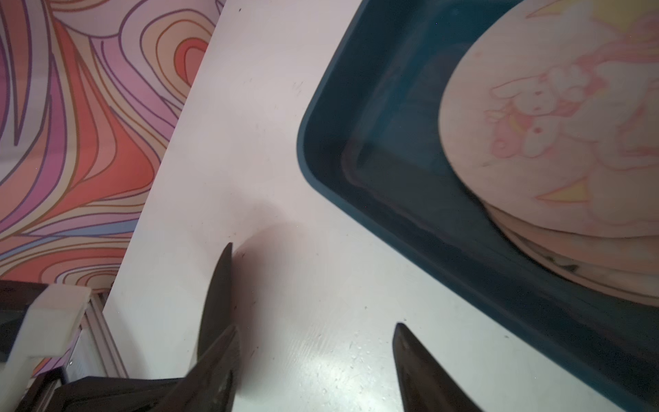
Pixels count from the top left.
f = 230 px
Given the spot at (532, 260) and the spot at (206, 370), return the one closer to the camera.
The spot at (206, 370).
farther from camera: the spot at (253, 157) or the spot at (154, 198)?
The spot at (154, 198).
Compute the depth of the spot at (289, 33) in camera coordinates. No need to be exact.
352mm.
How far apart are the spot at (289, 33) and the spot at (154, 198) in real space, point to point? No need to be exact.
370mm.
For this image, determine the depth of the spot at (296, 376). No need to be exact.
244mm.
